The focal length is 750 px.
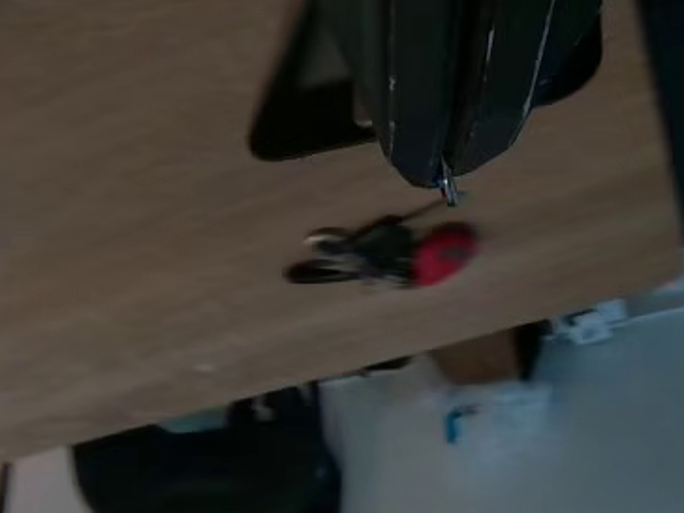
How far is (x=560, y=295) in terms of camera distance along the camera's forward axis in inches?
21.03

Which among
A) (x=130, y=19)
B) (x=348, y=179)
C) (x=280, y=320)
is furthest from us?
(x=280, y=320)

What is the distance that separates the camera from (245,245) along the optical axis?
1.410 feet

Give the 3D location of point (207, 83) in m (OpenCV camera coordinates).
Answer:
(-0.055, -0.071, 0.309)

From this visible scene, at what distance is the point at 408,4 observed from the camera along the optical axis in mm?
71

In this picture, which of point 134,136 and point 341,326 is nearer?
point 134,136

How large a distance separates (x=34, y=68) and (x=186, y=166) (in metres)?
0.086

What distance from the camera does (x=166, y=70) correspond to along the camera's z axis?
300 millimetres

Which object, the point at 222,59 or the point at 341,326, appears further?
the point at 341,326

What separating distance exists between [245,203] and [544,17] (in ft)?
1.074

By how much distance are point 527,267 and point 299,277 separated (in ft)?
0.494

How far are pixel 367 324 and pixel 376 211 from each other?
0.152m

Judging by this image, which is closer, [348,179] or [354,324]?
[348,179]

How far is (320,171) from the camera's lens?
1.226 ft

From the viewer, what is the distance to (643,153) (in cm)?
38.8

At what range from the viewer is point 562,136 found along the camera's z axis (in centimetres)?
36.8

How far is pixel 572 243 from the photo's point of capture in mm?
468

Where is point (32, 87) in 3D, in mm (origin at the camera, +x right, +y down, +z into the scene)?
(-123, -68, 302)

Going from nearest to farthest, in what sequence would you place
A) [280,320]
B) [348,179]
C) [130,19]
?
[130,19] < [348,179] < [280,320]

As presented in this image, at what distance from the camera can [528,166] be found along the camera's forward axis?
1.274 feet

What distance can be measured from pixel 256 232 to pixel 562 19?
35.2cm

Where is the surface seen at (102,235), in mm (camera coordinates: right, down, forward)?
(-129, -11, 407)

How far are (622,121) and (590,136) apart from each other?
1.7 centimetres
